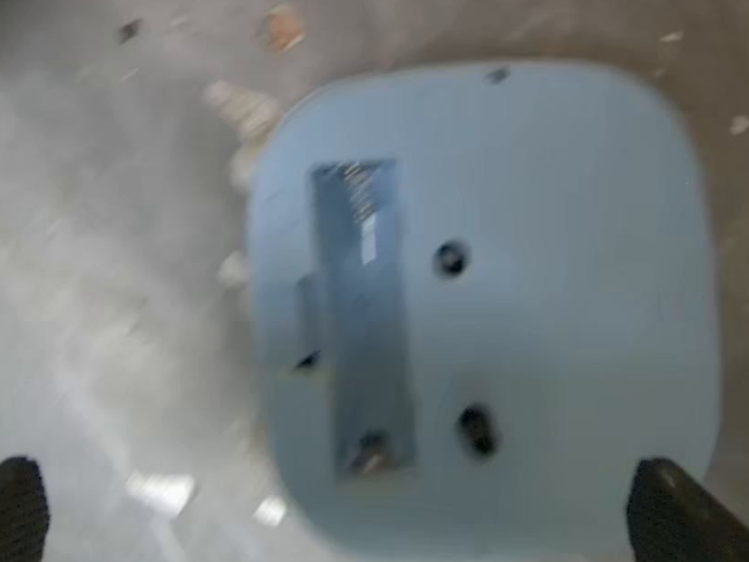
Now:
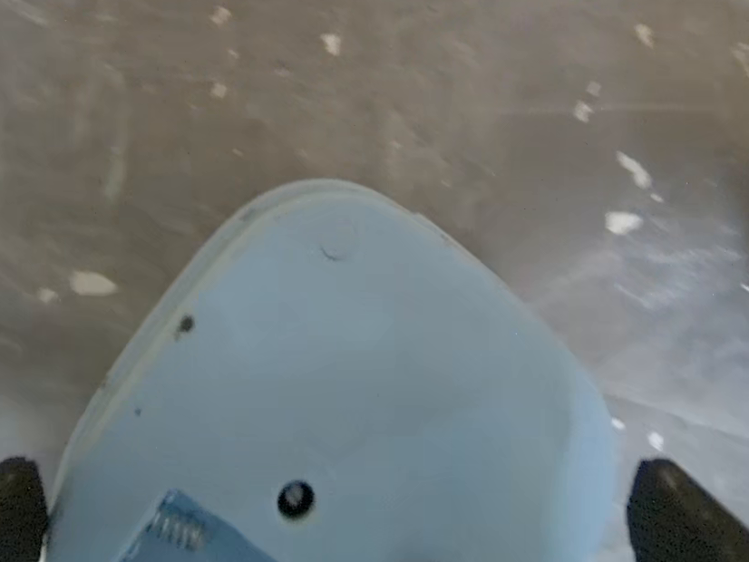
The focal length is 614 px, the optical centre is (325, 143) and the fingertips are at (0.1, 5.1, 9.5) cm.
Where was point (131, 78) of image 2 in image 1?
[577, 31]
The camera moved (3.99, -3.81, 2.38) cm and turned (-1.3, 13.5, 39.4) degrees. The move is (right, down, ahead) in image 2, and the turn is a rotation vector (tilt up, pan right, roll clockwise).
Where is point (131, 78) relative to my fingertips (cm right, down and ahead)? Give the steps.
In image 1: (577, 31)
Lens distortion: small
Without the rotation = (577, 31) rotated by (1.3, -13.5, -39.4) degrees = (307, -60)
Parallax in x = 307 − 131 = 176 px
Pixels from centre = 307 − 325 = -18 px
Depth = (focal length × move right − pixels from centre × move ahead) ÷ parallax = (614 × 3.99 − (-18) × 2.38) ÷ 176 = (2449.86 − (-42.84)) ÷ 176 = 2492.7 ÷ 176 = 14.2 cm
Right of the camera = (x − centre x) × depth ÷ focal length = (131 − 325) × 14.2 ÷ 614 = -4.5 cm
Down from the camera = (y − centre y) × depth ÷ focal length = (78 − 143) × 14.2 ÷ 614 = -1.5 cm
Offset = (right, down, depth) − fingertips = (-4.5, -1.5, 14.2) − (0.1, 5.1, 9.5) = (-4.6, -6.6, 4.7) cm
Between the fingers? no
